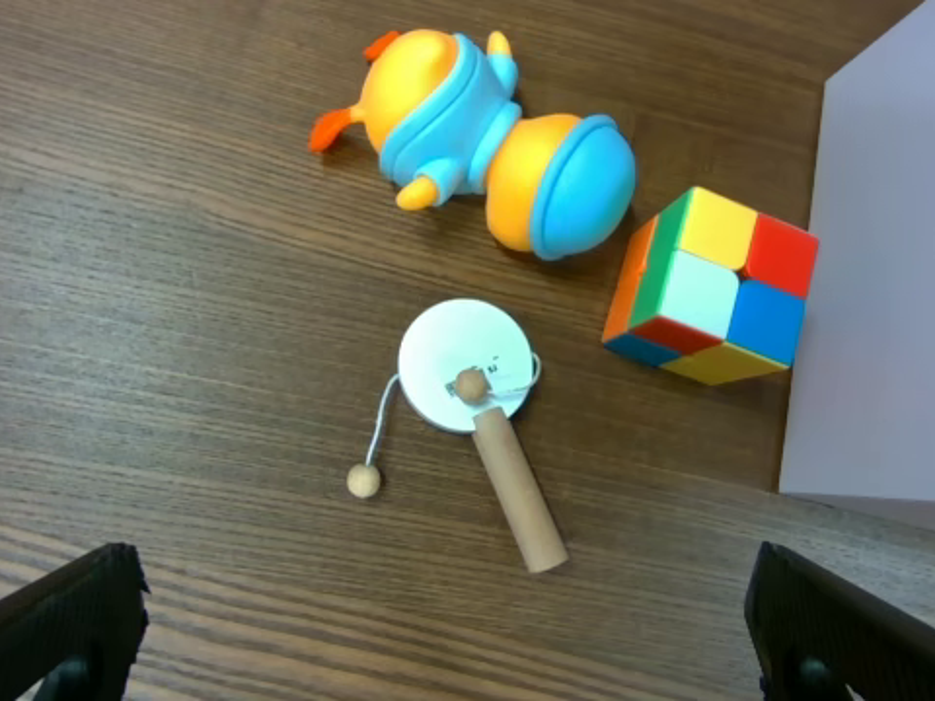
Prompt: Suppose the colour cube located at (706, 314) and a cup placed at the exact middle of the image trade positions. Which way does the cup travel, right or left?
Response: Right

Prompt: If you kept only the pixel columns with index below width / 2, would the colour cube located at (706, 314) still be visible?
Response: No

